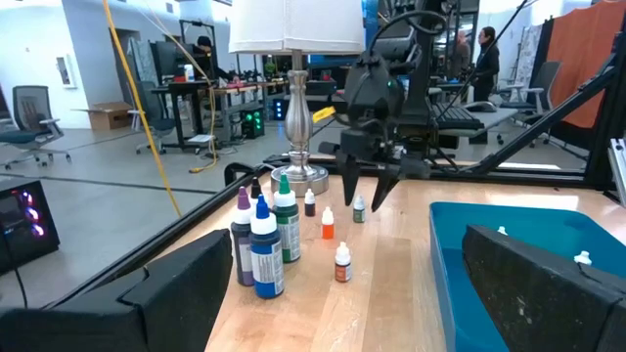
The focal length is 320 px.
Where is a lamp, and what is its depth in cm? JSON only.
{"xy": [279, 27], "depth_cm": 47.0}
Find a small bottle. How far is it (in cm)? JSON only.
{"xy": [342, 257], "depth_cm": 38.2}
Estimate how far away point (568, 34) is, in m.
3.445
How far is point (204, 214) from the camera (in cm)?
55.2
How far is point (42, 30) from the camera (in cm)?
461.4
